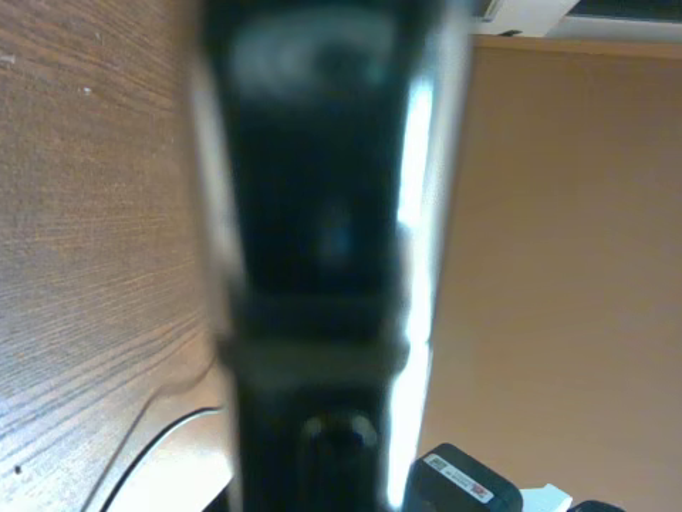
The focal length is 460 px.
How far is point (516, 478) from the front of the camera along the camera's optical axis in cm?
84.9

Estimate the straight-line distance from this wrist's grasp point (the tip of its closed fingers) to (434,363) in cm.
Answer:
80.0

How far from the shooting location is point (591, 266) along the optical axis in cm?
80.4

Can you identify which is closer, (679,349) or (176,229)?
(176,229)

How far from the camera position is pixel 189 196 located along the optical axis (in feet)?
1.128

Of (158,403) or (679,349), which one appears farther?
(679,349)

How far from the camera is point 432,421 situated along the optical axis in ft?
2.851

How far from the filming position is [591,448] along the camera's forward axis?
829mm

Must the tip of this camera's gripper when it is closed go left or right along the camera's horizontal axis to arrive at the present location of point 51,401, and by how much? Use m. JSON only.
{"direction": "left", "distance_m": 0.138}

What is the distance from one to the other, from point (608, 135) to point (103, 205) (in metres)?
0.813

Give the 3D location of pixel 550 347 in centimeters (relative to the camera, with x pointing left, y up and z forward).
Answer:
(-37.3, -16.3, 82.5)

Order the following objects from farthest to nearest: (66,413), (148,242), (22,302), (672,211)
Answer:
(672,211), (148,242), (66,413), (22,302)

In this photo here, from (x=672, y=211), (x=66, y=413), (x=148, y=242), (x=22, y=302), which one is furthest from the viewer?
(x=672, y=211)

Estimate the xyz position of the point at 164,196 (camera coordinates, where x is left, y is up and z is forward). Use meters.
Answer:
(0.118, 0.039, 0.305)

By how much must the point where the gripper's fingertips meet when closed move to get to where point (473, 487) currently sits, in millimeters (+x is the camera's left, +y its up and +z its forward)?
(-59, -64, 100)

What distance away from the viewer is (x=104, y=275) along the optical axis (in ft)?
0.822

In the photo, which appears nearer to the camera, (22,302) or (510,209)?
(22,302)

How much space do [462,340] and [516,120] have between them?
40.0cm

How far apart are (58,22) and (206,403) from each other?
1.107ft

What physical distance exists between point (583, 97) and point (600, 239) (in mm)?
244

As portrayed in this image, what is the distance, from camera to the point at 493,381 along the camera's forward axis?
2.778 feet

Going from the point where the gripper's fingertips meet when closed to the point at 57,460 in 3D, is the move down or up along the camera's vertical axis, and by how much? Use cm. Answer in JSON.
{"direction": "down", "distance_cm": 6.9}

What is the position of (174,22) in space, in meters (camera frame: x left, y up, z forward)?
(0.107, 0.149, 0.291)

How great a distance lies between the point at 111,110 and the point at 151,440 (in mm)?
228

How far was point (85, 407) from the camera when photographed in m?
0.247

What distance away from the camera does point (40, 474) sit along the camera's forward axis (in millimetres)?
218

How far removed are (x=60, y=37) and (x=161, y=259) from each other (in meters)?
0.151
